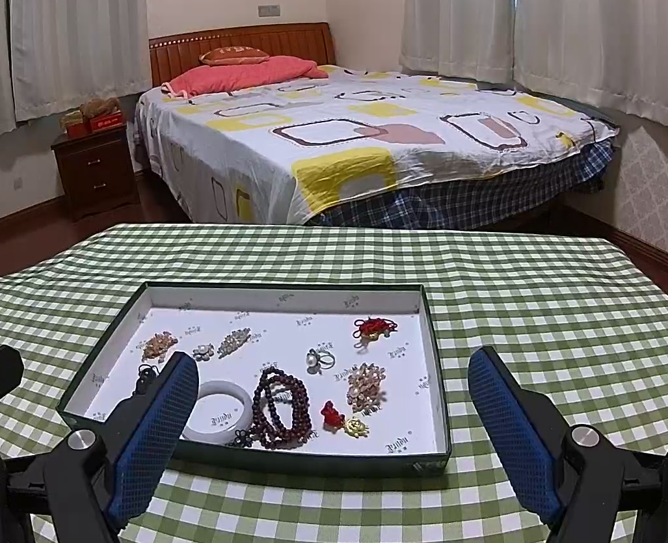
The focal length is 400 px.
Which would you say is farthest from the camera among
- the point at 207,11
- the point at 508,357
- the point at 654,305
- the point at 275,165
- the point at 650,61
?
the point at 207,11

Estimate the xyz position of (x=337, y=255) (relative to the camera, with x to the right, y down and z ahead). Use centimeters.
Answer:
(0.6, -2.4, 58.7)

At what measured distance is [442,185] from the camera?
85.9 cm

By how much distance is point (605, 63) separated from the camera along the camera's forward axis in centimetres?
113.9

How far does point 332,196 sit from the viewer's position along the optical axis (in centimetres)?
71.6

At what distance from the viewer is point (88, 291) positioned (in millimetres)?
497

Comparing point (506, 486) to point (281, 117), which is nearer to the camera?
point (506, 486)

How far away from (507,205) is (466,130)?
0.797 ft

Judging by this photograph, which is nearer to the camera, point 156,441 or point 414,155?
point 156,441

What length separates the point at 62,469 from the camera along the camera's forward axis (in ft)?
0.204

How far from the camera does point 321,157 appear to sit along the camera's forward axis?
0.728 m

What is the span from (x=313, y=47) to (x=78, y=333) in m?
2.847

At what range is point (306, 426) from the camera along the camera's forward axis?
1.004 ft

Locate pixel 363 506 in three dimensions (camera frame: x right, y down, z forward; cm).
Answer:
(2.1, 17.0, 25.1)

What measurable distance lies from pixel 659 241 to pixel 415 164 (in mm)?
1319

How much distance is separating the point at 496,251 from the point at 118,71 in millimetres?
2408

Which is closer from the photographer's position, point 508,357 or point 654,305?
point 508,357

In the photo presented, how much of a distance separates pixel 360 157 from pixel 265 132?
294mm

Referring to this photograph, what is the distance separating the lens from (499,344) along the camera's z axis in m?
0.384

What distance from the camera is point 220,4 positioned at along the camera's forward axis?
2.202 metres

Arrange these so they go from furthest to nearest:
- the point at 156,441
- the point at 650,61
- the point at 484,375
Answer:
the point at 650,61, the point at 484,375, the point at 156,441

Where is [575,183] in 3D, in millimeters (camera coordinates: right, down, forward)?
(889, -312, 1245)

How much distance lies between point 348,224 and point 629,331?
1.713ft
